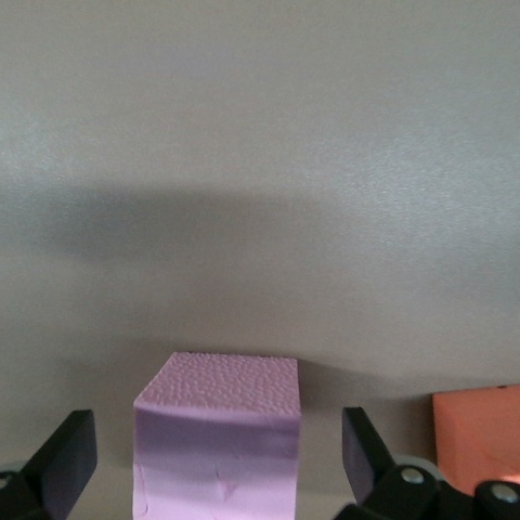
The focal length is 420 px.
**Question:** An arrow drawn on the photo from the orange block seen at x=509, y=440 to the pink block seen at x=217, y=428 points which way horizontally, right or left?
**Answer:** left

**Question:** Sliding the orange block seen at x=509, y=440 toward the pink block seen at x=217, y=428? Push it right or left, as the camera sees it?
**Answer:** left

